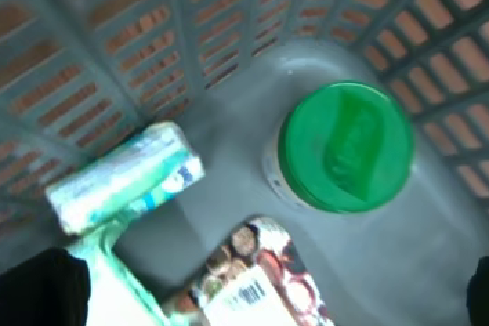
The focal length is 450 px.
> The green-lidded jar would end up on which side, right or left, if the picture were turned through 180°?
left
> Rotating the image by a full turn, which half holds the green-lidded jar, left or right?
right
